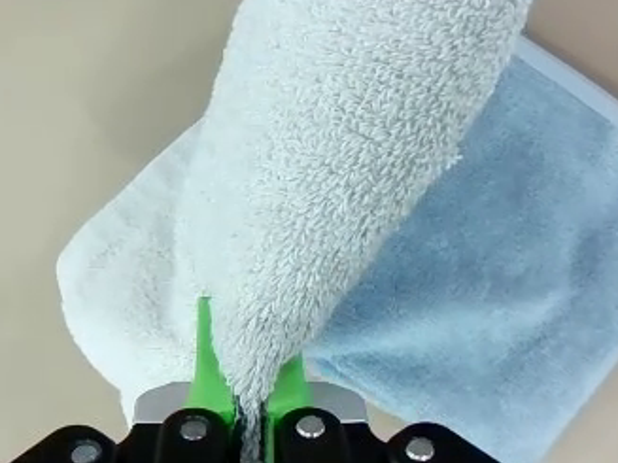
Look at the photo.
Q1. How far does the camera sit from the light blue towel seen at [545, 254], in centimetres? Format: JSON
A1. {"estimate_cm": 28.8}

Q2. how far between the cream-white towel seen at [373, 82] and the spot at [72, 225]
In centimetres, please. Format: JSON
A2. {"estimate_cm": 27.3}

Q3. Tell which is farther away: the cream-white towel seen at [373, 82] or the spot at [72, 225]. Format: JSON
A3. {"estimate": "spot at [72, 225]"}

Q4. Check if the spot at [205, 329] is closer to camera than the spot at [2, 67]. Format: JSON
A4. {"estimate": true}

Q5. The spot at [547, 412] or the spot at [411, 148]: which one is nearer the camera? Format: JSON
A5. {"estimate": "spot at [411, 148]"}

